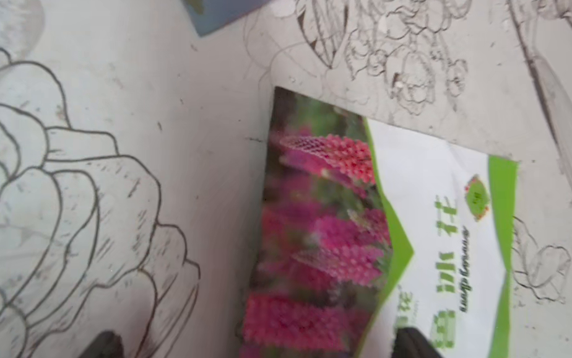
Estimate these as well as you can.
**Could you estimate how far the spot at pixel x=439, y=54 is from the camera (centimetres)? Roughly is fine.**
20

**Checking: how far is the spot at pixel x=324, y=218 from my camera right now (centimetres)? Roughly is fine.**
16

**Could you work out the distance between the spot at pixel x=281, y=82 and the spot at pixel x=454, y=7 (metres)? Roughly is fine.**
0.11

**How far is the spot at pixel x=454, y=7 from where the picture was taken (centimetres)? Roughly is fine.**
20

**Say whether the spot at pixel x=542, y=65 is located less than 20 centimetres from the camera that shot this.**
No.

